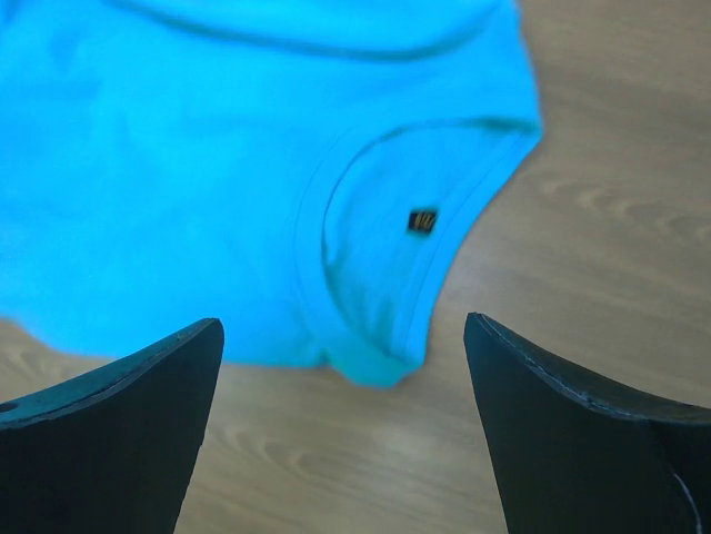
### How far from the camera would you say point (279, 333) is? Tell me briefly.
27.2 cm from the camera.

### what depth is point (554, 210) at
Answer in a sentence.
The camera is 26.8 cm from point (554, 210).

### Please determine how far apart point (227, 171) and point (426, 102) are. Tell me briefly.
Looks like 13.2 cm.

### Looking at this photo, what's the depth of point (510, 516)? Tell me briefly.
Close to 10.8 cm.

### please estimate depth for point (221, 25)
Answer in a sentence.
Its depth is about 27.1 cm.

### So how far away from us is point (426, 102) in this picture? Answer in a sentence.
The depth is 26.8 cm.

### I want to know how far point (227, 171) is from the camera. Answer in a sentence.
I'd estimate 28.1 cm.

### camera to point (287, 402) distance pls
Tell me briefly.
Maybe 28.1 cm.

